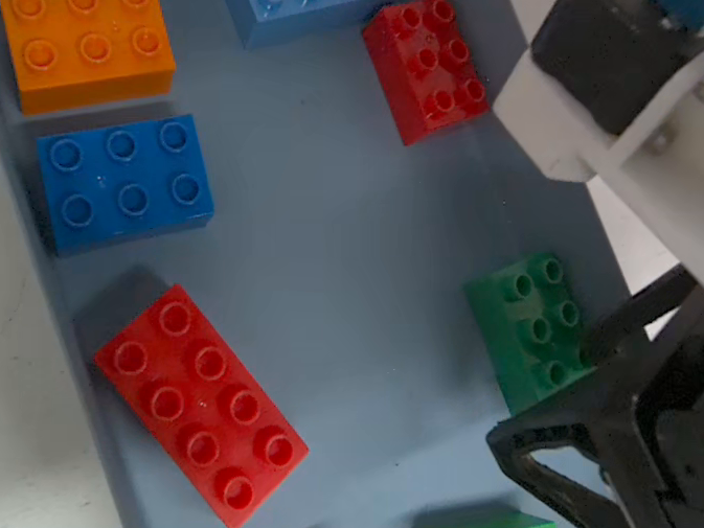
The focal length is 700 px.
Need depth of the spot at pixel (701, 422) from the camera. Report lengths in millimetres. Just the number.
Answer: 147
How do the spot at pixel (424, 273) and the spot at pixel (684, 40) compare, which is closer to the camera?
Answer: spot at pixel (684, 40)
Give me the depth of the spot at pixel (82, 160). Report lengths in millimetres. Just the number.
Answer: 206
In this photo, does the spot at pixel (111, 122) lie less than 100 millimetres from the point the shot was taken from?
Answer: no
For the log: distance between the spot at pixel (424, 273) and the spot at pixel (338, 521)? Report lengths in millimetres. Just the number.
Answer: 89
Distance of the spot at pixel (338, 521) from the lens? Report lengths in millimetres. Just the number.
Answer: 245
How far is the spot at pixel (375, 150) from me, looking through this camera? Report lengths in millimetres. Just the number.
Answer: 274
